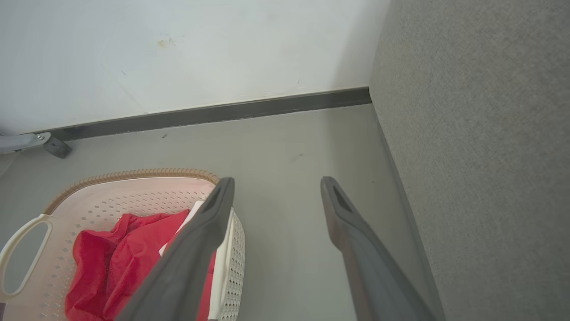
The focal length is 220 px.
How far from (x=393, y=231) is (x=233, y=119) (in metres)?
0.43

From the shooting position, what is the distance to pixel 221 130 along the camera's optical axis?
1.754ft

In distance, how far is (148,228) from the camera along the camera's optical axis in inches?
13.57

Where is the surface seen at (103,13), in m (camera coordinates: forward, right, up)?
(0.342, -0.312, 0.280)

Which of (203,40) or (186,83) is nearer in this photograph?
(203,40)

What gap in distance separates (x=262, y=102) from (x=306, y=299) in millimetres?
409

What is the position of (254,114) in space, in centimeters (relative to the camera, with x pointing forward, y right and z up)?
(52.8, -7.9, 15.5)

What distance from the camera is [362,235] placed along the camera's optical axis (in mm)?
73

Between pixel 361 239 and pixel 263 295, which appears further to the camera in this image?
pixel 263 295

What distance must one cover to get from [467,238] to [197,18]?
0.47m

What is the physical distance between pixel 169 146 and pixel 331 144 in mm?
395

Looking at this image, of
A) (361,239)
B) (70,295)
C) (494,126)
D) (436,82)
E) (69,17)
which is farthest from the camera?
(69,17)

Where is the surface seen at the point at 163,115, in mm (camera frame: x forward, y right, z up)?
(535, -310, 156)

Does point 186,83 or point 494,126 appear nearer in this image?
point 494,126

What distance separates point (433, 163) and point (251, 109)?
1.351 ft

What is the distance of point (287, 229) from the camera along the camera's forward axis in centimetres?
38.9

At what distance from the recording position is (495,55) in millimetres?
138

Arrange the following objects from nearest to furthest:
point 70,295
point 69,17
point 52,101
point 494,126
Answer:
point 494,126 < point 70,295 < point 69,17 < point 52,101

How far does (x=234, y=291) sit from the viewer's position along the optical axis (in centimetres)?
27.8

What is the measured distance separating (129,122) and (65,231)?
0.34 metres

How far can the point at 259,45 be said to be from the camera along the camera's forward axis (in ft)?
1.29

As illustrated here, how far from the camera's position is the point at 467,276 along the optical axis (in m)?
0.17

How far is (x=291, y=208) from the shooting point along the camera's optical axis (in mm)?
407
